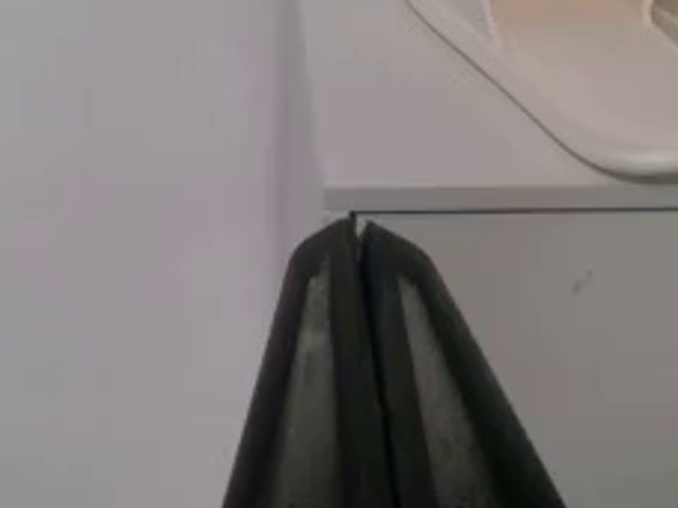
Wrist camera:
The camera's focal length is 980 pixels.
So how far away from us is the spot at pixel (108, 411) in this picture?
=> 82.7 centimetres
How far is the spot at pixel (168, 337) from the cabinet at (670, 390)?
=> 45.1 centimetres
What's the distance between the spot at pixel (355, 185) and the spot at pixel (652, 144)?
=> 11.2 centimetres
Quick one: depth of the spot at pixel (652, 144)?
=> 36.6 centimetres
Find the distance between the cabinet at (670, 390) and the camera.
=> 44.1 centimetres
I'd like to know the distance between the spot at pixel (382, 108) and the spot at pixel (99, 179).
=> 34.9 centimetres
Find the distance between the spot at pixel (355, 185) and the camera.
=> 35.6 centimetres
